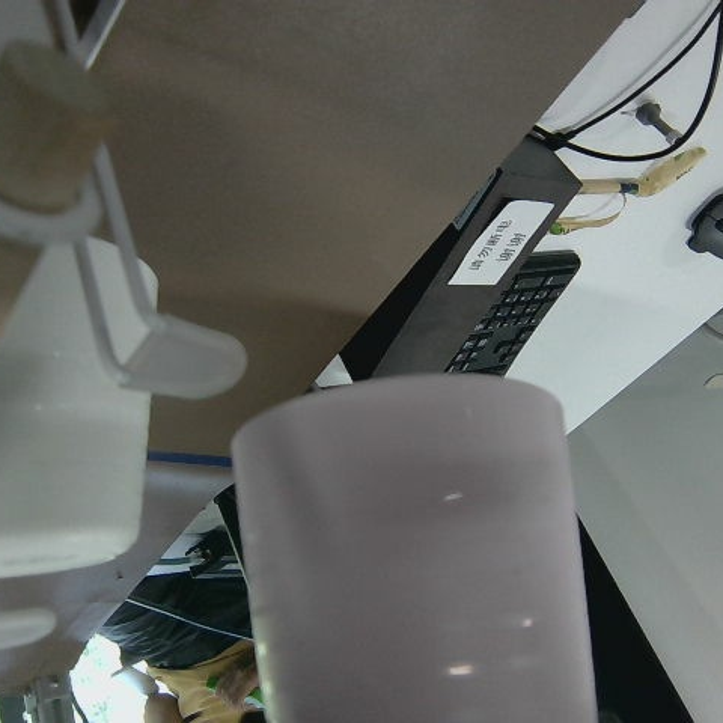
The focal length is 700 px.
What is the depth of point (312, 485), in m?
0.121
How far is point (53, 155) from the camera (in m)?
0.078
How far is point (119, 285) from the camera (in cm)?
16.4
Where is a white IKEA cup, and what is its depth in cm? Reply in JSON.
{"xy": [407, 500], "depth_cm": 11.7}
